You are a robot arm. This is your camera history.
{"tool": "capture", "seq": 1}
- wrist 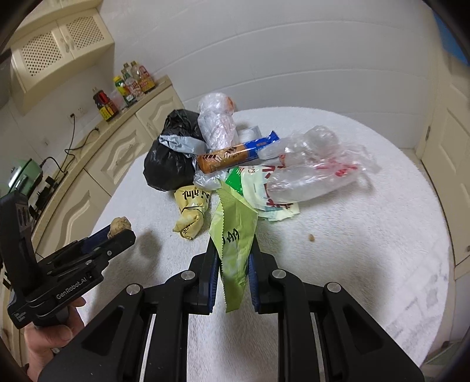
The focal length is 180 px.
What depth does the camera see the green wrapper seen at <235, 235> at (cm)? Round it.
9 cm
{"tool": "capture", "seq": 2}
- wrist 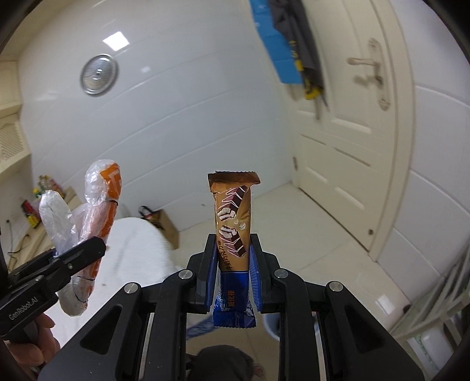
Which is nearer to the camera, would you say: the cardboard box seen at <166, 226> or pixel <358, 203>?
Pixel <358, 203>
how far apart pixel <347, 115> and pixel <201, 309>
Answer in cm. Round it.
84 cm
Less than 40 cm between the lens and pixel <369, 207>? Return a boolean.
False
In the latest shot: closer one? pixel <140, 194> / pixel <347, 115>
Pixel <347, 115>
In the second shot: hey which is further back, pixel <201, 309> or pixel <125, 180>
Pixel <125, 180>
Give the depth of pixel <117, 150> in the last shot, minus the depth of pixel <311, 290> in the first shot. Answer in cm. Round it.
96 cm
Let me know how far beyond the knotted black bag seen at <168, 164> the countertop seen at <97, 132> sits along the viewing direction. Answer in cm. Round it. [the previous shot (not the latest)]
72 cm
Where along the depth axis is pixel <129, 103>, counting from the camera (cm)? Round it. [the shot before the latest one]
90 cm
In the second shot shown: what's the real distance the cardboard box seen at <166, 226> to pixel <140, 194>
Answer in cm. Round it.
31 cm
